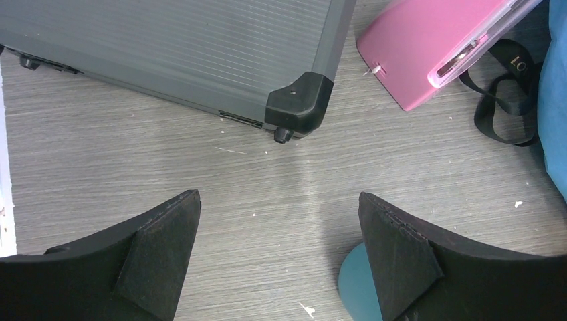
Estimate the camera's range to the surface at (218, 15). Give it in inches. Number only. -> 9.4
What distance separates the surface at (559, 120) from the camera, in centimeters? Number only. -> 28.5
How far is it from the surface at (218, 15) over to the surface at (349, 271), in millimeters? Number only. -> 287
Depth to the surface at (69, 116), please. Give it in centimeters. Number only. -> 33.1
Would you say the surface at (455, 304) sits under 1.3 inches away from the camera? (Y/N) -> N
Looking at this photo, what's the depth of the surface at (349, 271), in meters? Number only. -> 0.321
